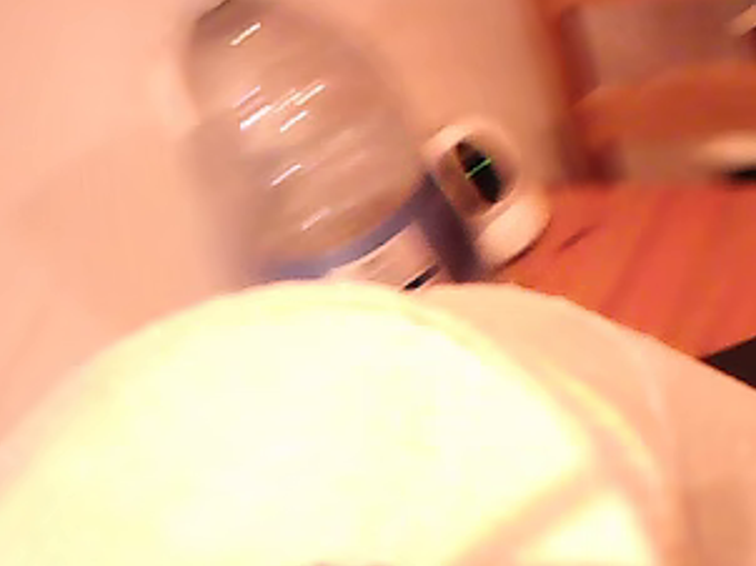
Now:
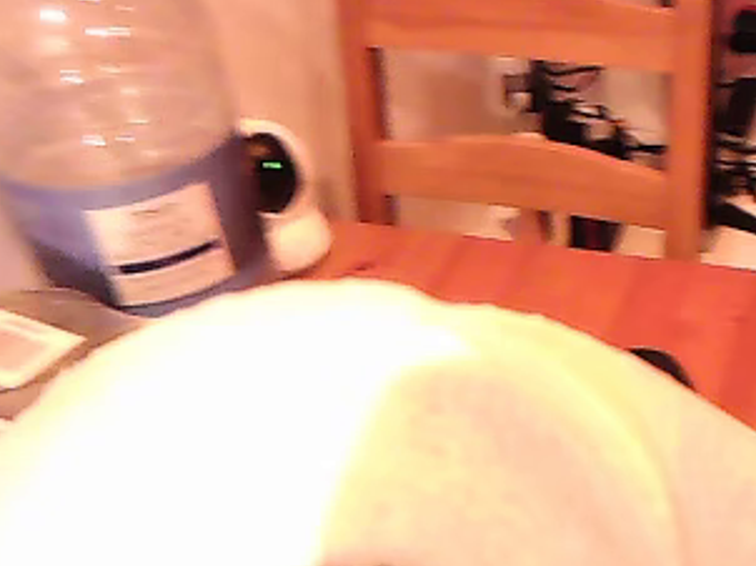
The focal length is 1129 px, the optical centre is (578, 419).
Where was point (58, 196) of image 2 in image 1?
[296, 265]
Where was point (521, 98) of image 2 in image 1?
out of view
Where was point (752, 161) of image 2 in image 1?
out of view
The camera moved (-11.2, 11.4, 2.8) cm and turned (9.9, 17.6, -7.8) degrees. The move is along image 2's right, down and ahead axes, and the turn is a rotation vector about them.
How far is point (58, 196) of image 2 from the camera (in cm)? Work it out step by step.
Match in image 1: (296, 265)
Lens distortion: small
Corrected for the turn = (296, 265) rotated by (-9.9, -17.6, 7.8) degrees = (-96, 388)
Parallax in y = 388 − 196 = 192 px
Pixels from centre = 388 − 419 = -31 px
Depth = (focal length × move down − pixels from centre × move ahead) / parallax = (1129 × 11.4 − (-31) × 2.8) / 192 = (12870.6 − (-86.8)) / 192 = 12957.4 / 192 = 67.5 cm
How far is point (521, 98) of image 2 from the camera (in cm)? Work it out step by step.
Match in image 1: out of view, so can't triangulate
Depth ≈ 164.4 cm
